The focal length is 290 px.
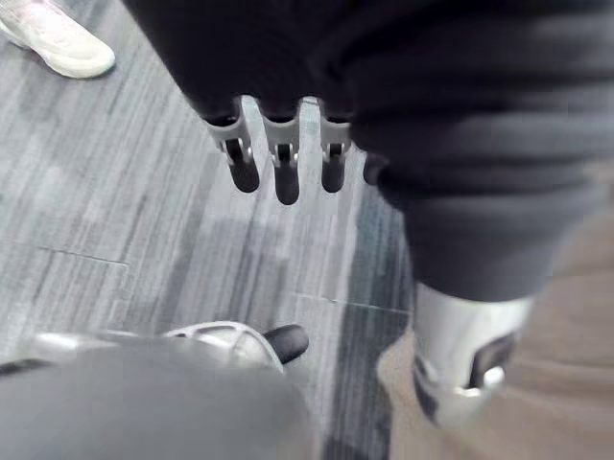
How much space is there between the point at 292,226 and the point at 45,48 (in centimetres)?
66.4

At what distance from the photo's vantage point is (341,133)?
13.6 cm

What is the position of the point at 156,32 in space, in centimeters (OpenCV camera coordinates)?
(-3.8, -4.9, 6.8)

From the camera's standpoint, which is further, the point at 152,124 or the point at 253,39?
the point at 152,124

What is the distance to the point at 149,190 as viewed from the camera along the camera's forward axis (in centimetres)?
61.9

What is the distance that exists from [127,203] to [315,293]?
17.21 inches

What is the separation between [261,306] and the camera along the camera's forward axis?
595mm

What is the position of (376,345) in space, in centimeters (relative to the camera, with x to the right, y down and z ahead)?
(12.6, 21.8, 60.5)

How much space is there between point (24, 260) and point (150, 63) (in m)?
0.505

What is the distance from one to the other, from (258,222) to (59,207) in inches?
15.76

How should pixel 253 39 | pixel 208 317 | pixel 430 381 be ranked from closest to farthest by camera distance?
pixel 253 39, pixel 430 381, pixel 208 317

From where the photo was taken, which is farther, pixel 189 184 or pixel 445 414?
pixel 189 184

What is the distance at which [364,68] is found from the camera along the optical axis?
5.2 cm

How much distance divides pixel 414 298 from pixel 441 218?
29 mm

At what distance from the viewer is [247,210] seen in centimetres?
63.5

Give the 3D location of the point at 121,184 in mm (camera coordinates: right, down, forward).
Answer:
(-412, -120, 615)

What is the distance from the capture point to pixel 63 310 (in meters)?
0.550

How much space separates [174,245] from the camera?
0.600 meters

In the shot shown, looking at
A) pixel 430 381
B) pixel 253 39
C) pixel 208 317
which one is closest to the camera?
pixel 253 39

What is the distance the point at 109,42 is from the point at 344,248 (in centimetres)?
74.4

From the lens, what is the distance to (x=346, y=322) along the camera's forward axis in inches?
23.94

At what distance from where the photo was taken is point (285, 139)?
0.139 m
